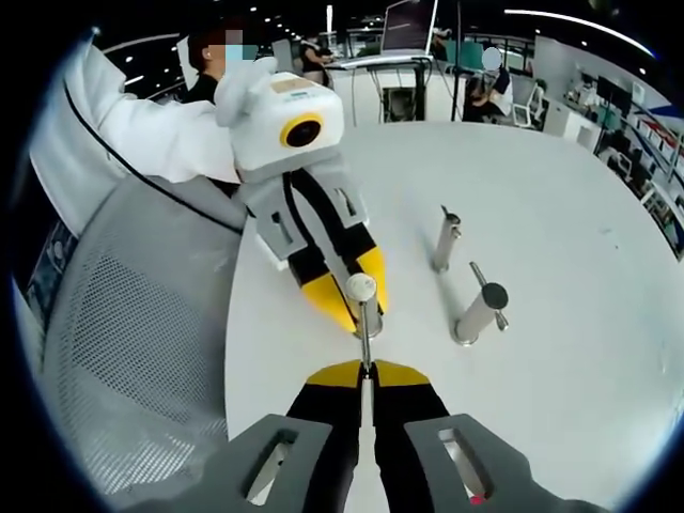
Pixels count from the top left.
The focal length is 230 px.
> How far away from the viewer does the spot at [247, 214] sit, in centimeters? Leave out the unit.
30.1
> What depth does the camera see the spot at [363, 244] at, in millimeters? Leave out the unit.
164
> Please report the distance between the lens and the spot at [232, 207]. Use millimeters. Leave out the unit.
281
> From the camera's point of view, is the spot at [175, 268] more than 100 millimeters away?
Yes
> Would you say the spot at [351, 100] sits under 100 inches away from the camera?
Yes
